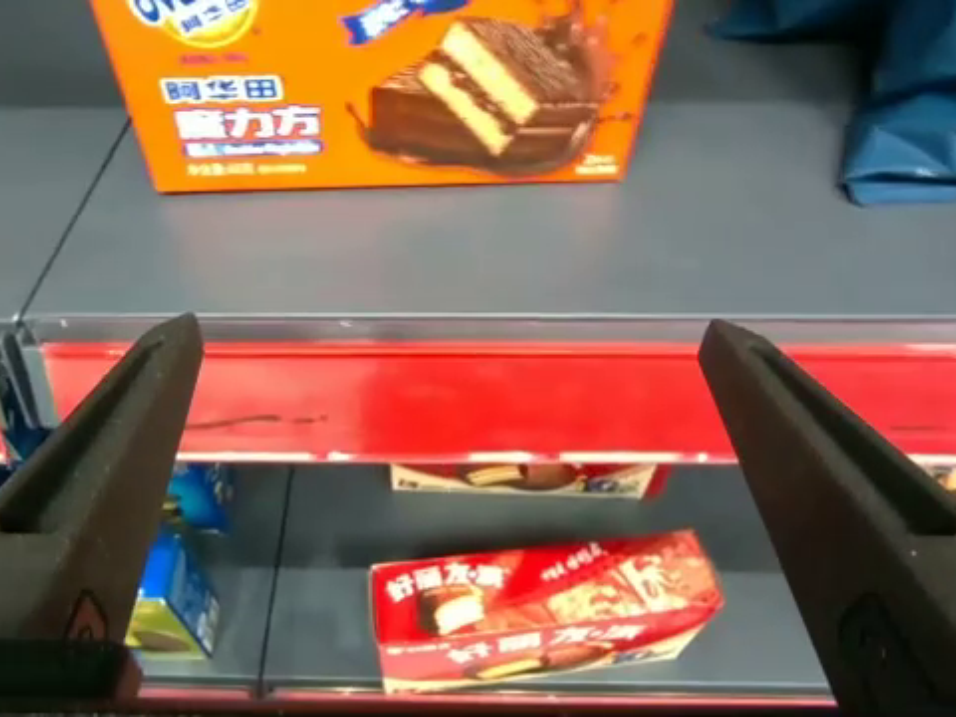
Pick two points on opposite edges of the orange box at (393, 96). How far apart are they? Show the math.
True size ≈ 17.4 cm
Endpoints: (126, 96), (644, 96)
Apparent size = 644 − 126 = 518 px
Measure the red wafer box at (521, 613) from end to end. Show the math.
True size ≈ 23.8 cm
Endpoints: (374, 630), (719, 592)
Apparent size = √((719 − 374)² + (630 − 592)²) = 347 px
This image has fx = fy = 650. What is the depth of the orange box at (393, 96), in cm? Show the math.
Distance from the camera = focal length × true size ÷ apparent size = 650 × 17.4 ÷ 518 = 21.8 cm
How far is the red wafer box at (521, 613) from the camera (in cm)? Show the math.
Distance from the camera = focal length × true size ÷ apparent size = 650 × 23.8 ÷ 347 = 44.6 cm
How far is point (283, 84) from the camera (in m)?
0.215
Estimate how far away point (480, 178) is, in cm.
24.1
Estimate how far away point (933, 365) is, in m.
0.197
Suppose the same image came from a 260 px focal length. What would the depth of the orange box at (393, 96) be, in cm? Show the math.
Distance from the camera = focal length × true size ÷ apparent size = 260 × 17.4 ÷ 518 = 8.7 cm
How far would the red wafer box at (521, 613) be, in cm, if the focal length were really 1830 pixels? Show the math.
Distance from the camera = focal length × true size ÷ apparent size = 1830 × 23.8 ÷ 347 = 125.5 cm
